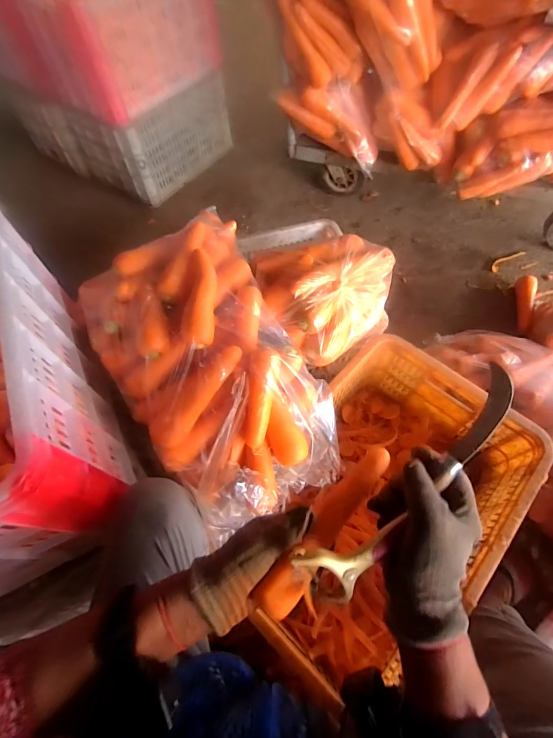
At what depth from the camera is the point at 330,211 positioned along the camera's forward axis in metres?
1.34

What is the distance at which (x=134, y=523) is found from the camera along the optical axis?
1.483 ft

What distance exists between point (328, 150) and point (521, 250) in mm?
730

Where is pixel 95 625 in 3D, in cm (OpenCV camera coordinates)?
(-14.8, 20.9, 29.3)

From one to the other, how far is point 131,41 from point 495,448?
1371 mm

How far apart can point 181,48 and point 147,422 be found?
3.997ft

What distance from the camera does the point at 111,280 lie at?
58.1 centimetres

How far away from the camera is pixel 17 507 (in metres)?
0.34

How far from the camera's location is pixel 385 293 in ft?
2.25

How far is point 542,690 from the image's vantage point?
0.38 metres

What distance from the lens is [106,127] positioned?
3.794 ft

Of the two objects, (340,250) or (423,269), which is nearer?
(340,250)

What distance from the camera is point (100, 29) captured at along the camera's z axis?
2.973 feet

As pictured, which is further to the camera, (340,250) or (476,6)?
(476,6)

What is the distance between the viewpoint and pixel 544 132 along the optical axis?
84.9cm

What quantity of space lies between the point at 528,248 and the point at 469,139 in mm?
493

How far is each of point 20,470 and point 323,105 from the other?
111.6 cm

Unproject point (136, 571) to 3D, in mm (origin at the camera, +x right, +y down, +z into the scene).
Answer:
(-167, 242, 429)

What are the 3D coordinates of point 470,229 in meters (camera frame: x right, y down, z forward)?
(0.696, -0.501, 1.289)

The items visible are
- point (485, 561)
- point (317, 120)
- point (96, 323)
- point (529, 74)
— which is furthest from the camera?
point (317, 120)

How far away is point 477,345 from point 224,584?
31.17 inches

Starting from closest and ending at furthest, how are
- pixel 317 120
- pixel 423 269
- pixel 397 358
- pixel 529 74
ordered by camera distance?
pixel 397 358
pixel 529 74
pixel 317 120
pixel 423 269

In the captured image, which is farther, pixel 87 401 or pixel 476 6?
pixel 476 6
